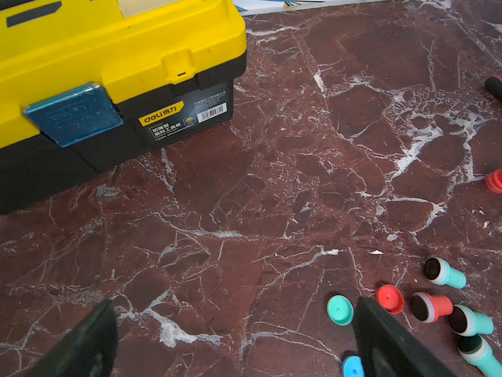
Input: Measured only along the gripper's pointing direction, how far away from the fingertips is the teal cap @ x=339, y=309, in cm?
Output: Something like 13.1 cm.
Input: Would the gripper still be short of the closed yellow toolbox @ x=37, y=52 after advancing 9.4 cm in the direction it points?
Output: Yes
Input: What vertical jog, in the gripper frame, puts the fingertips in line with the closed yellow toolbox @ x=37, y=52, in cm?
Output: It's 5.7 cm up.
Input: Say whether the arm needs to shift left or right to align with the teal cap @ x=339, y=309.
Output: Right, that's it.
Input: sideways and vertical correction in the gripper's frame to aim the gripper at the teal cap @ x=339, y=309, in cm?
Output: Move the gripper 11.3 cm right and 18.7 cm down.
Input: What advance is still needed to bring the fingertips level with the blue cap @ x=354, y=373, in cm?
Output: Around 8.9 cm to go.
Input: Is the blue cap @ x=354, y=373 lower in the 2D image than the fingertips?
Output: Yes.
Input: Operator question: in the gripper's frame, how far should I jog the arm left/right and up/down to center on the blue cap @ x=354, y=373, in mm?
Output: Shift 119 mm right and 218 mm down.
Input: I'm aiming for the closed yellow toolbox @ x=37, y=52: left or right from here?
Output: Left, judging by the image.
